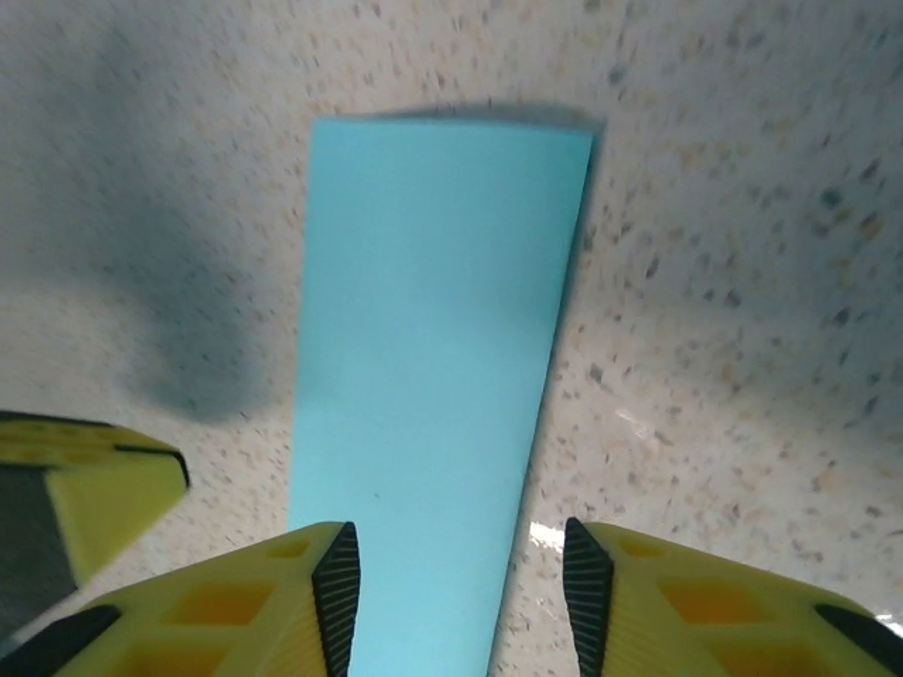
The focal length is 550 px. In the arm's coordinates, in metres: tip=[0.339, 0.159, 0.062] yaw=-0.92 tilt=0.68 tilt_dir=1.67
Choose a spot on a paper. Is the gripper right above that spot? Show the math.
Paper: at (440, 229)
Going straight down, the gripper lands at: (587, 457)
Gap right in the image ≈ -0.044 m
Gap up in the image ≈ 0.058 m
Image right, in the arm's axes = (cos(yaw), sin(yaw)) = (cos(-0.92), sin(-0.92)) = (0.606, -0.796)
Image up, in the arm's axes = (-sin(yaw), cos(yaw)) = (0.796, 0.606)
Move = gap right × image right + gap up × image up = -0.044 × (0.606, -0.796) + 0.058 × (0.796, 0.606) = (0.020, 0.070) m
Goal = tip + move = (0.339, 0.159) + (0.020, 0.070) = (0.359, 0.229) m
Distance to move = √(0.020² + 0.070²) = 0.073 m
Lined up (within 0.02 m)? 0.073 ≥ 0.02, so no
